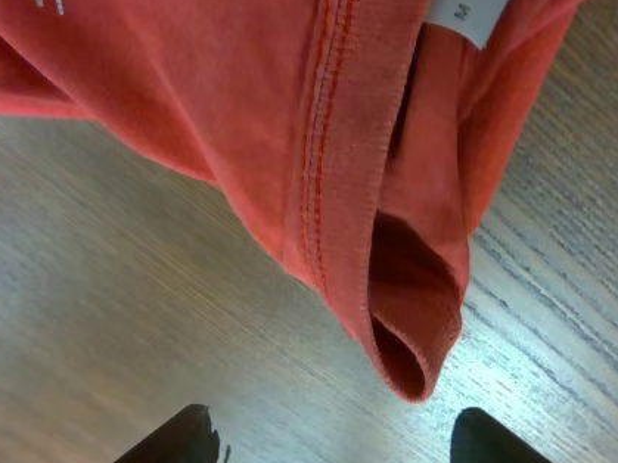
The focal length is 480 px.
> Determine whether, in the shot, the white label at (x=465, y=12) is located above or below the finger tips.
above
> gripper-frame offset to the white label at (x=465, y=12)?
right by 0.026 meters, up by 0.076 meters, forward by 0.031 meters
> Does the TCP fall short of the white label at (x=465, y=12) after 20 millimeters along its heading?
yep
